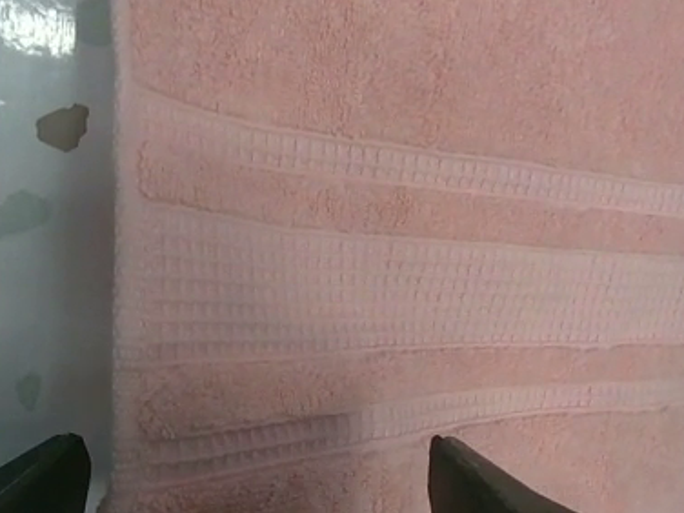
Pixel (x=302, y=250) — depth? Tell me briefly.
The camera depth at pixel (x=302, y=250) is 17.3 centimeters.
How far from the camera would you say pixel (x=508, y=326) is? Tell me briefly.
The z-distance from the camera to pixel (x=508, y=326) is 21.2 centimeters.
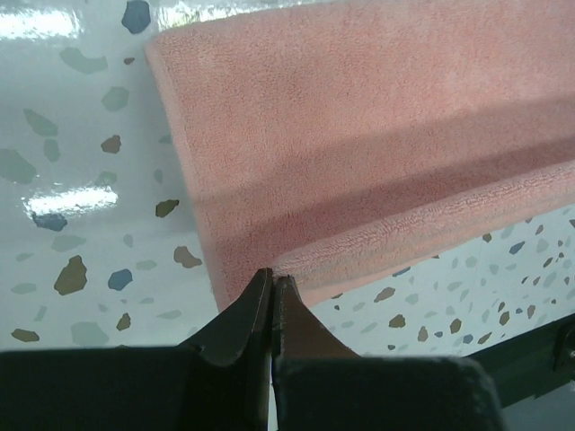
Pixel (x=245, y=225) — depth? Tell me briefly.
The camera depth at pixel (x=245, y=225) is 20.8 centimeters.
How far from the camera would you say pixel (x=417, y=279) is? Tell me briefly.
The z-distance from the camera to pixel (x=417, y=279) is 30.5 centimeters.
